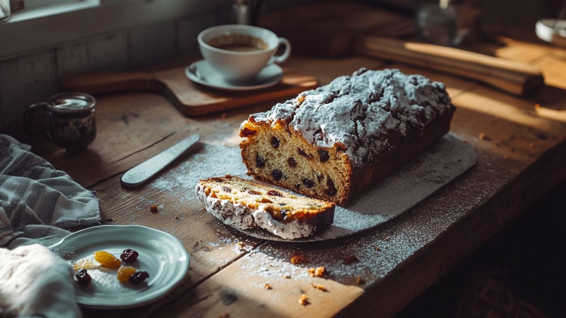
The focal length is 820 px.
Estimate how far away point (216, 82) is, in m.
1.108
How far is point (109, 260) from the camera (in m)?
0.741
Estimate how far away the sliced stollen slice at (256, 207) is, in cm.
79.7
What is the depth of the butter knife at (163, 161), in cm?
89.8
